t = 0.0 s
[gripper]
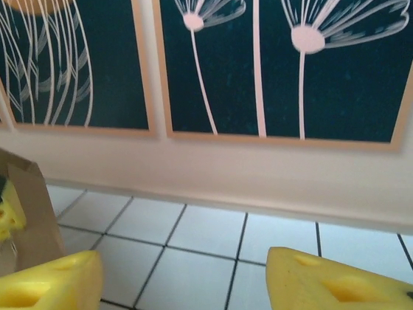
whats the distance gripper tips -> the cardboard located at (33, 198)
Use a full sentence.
Distance from the claw tips to the cardboard located at (33, 198) is estimated at 26.0 centimeters.
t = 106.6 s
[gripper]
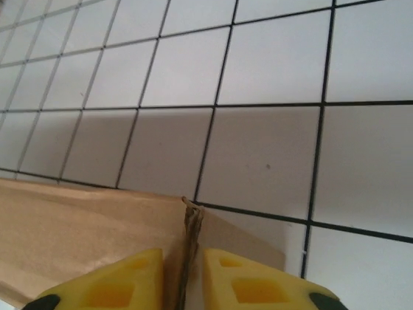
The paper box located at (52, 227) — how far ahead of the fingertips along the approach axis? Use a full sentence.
Only counting the approach direction, the paper box located at (52, 227) is forward of the fingertip plane by 3.9 centimeters.
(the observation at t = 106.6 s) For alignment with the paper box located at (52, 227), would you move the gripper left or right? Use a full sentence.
To grasp the paper box located at (52, 227), the jaws have to slide left.
